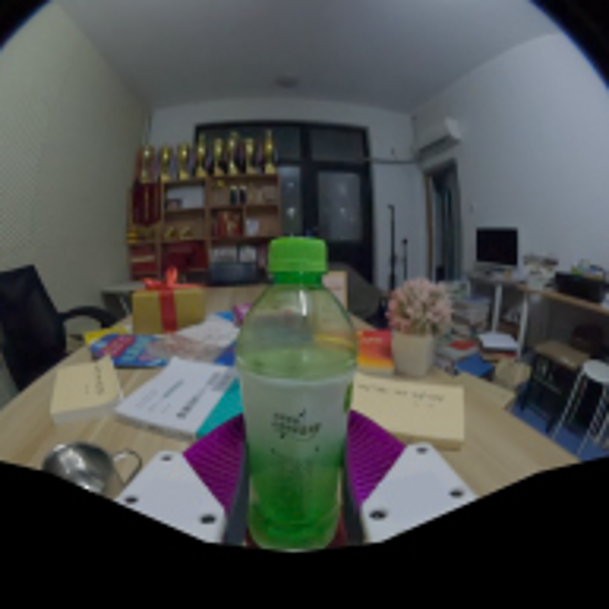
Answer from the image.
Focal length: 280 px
pixel (77, 402) depth - 0.32 m
depth to pixel (487, 181) - 2.15 m
pixel (301, 67) range from camera - 2.20 m
